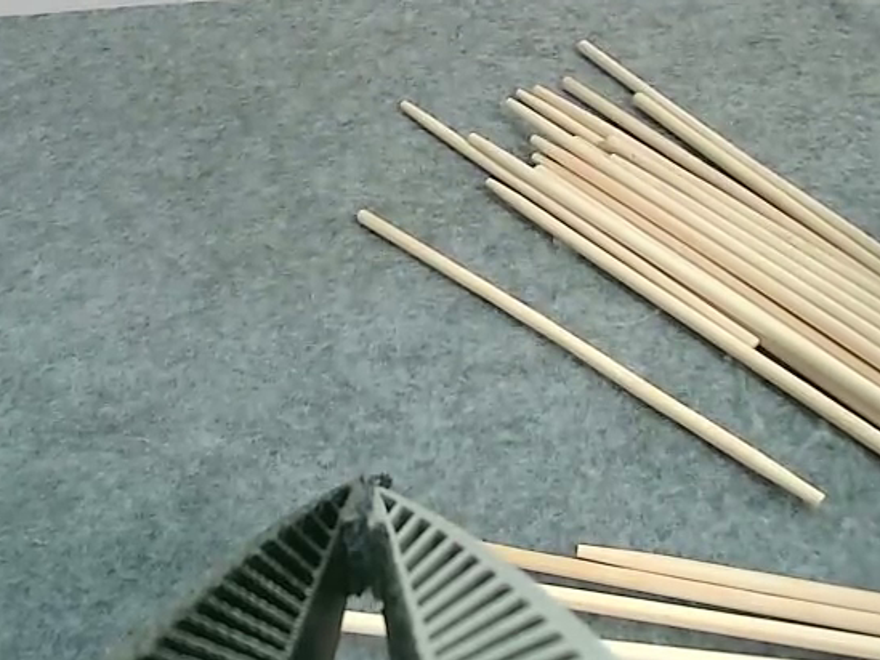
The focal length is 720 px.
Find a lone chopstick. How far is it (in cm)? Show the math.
Position in the image: (585, 358)
Edge pixels: (359, 212), (820, 501)
Size in pixels = sqrt((820 - 359)^2 + (501 - 212)^2) = 544 px
Actual size: about 19.5 cm
Distance = focal length * actual size / size in pixels = 720 * 19.5 / 544 = 25.8 cm
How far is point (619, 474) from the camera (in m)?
0.224
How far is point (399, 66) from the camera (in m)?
0.369
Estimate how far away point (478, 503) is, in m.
0.223
